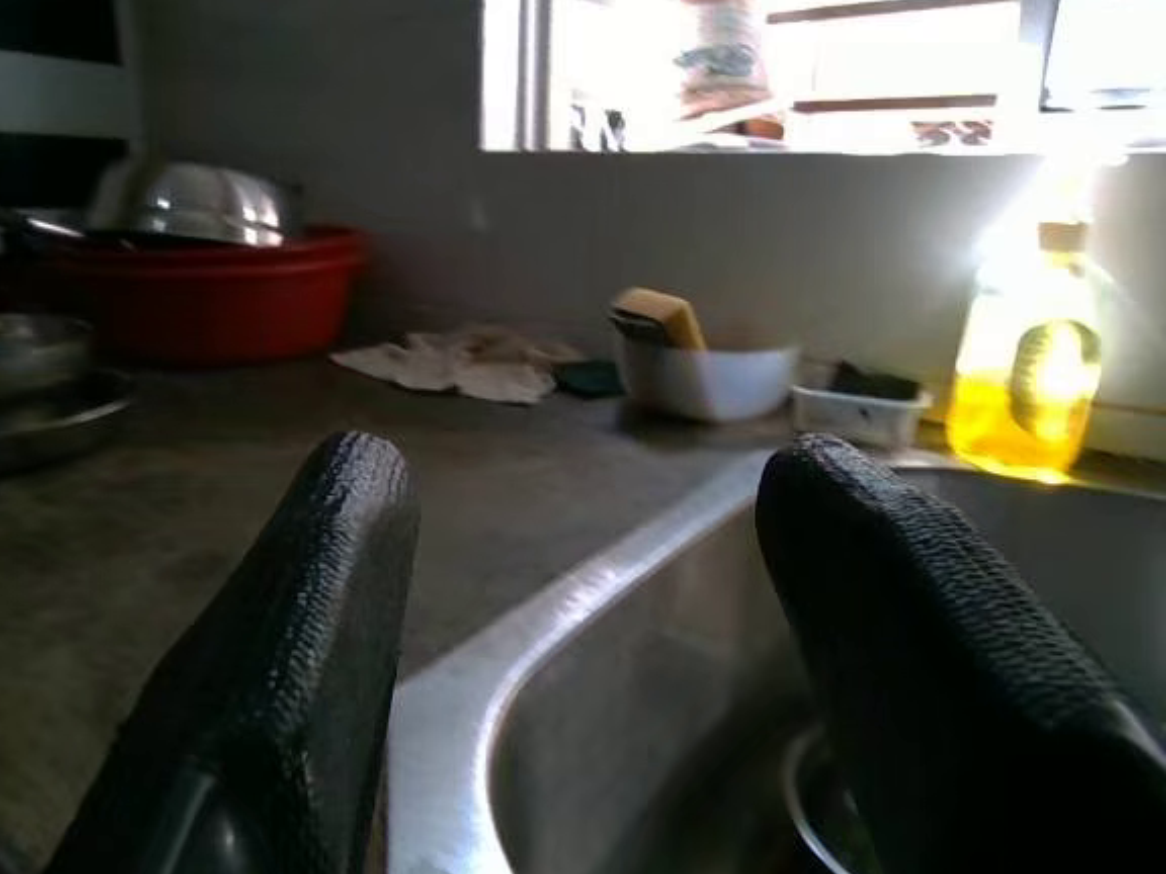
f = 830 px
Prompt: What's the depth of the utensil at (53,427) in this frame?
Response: Close to 47.1 centimetres.

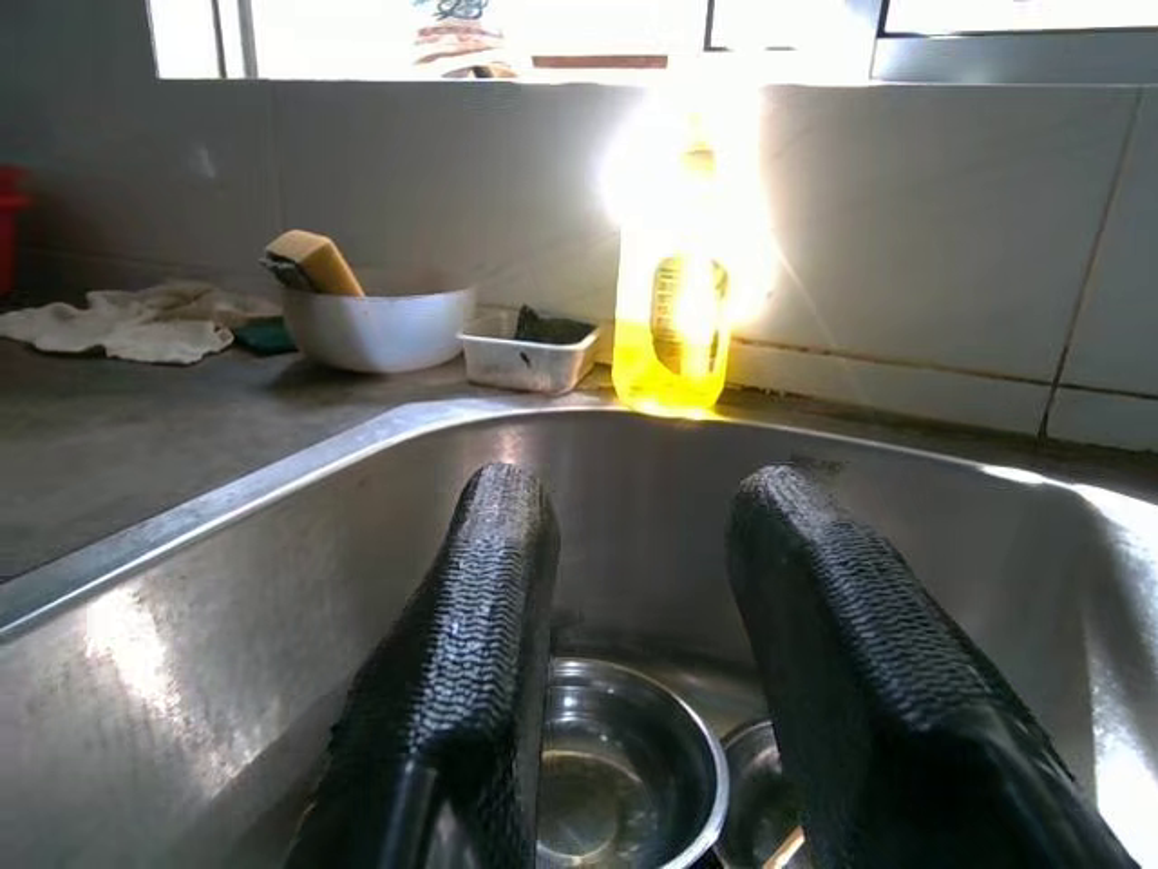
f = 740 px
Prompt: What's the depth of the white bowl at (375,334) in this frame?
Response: Close to 46.9 centimetres.

